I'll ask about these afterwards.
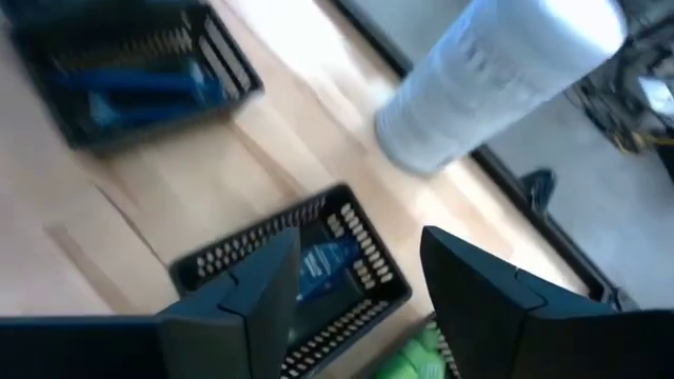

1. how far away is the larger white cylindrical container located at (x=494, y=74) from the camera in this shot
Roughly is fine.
27 centimetres
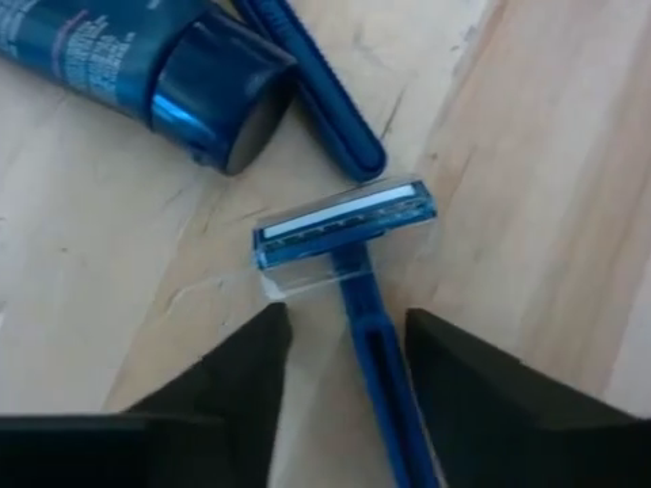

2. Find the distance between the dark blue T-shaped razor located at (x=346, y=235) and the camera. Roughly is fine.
9 centimetres
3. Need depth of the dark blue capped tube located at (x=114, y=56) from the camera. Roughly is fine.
8 centimetres
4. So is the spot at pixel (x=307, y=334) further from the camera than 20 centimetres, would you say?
No
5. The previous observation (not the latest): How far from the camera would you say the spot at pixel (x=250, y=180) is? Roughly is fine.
32 centimetres
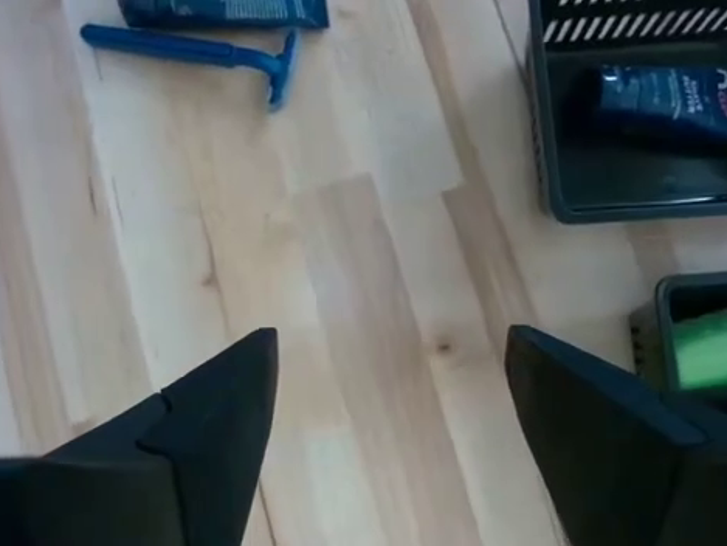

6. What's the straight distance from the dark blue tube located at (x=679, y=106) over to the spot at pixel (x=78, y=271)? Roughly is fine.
30 centimetres
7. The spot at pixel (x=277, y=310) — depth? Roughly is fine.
25 centimetres
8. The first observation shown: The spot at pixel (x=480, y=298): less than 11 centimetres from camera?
Yes
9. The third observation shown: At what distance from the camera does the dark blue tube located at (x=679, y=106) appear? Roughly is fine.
23 centimetres
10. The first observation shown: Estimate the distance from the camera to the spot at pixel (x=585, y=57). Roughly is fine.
24 centimetres
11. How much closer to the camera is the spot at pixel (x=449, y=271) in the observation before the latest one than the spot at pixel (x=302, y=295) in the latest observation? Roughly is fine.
15 centimetres
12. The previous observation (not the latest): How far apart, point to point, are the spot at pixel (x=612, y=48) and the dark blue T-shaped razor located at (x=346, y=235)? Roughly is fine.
8 centimetres
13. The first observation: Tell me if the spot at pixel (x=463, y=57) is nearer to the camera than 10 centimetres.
No
